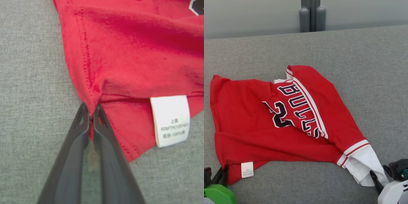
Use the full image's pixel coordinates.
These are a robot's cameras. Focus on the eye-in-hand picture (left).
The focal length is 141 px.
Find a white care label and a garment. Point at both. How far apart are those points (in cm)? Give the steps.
White care label: at (172, 120), depth ≈ 9.1 cm
Garment: at (147, 57), depth ≈ 10.6 cm
Gap in the image plane ≈ 4.6 cm
Depth gap = 10.6 - 9.1 = 1.5 cm
Straight-line distance = √(gap in the image plane² + depth gap²) = √(4.6² + 1.5²) = 4.8 cm
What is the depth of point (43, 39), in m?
0.128
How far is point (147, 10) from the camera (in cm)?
13.8
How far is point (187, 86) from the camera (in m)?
0.101
